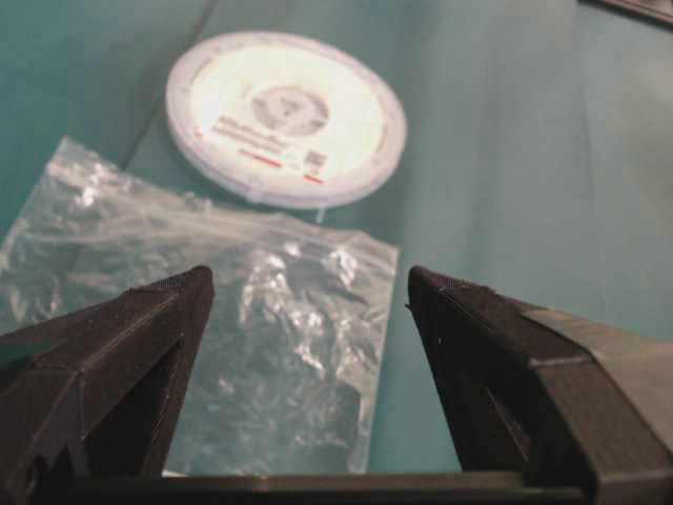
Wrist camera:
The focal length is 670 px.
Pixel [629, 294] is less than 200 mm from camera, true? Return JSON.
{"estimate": false}
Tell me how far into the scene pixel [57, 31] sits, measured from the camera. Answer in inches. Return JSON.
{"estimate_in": 19.5}
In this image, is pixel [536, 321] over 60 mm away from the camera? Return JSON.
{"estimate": true}
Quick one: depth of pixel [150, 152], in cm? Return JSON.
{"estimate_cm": 44.5}
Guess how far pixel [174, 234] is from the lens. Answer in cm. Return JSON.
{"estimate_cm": 40.5}
